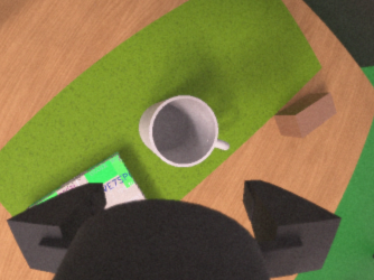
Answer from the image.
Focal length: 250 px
1. In the direction the gripper is pointing, how far off is the block at (306, 114)?
a. 39.5 cm
b. 8.7 cm
c. 23.8 cm
d. 14.4 cm
c
2. lateral delta fingertips to the block at (306, 114)
a. right 20.4 cm
b. left 20.4 cm
a
3. The mug — how far ahead of the fingertips along the approach axis?
a. 5.4 cm
b. 22.7 cm
c. 2.7 cm
d. 11.1 cm
b
4. Can you confirm the jaws are lined up with the mug to within 5 cm?
a. No
b. Yes
b
